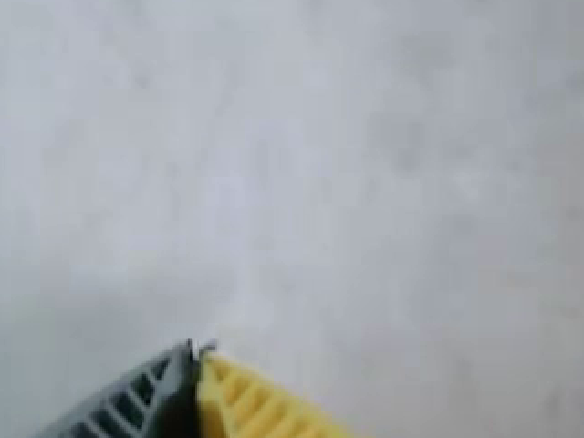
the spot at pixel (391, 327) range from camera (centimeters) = 14.6
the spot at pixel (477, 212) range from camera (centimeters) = 15.1
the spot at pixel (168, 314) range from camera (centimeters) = 14.5
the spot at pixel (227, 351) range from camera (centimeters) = 14.4
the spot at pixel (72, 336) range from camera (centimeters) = 14.3
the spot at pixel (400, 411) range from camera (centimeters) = 14.4
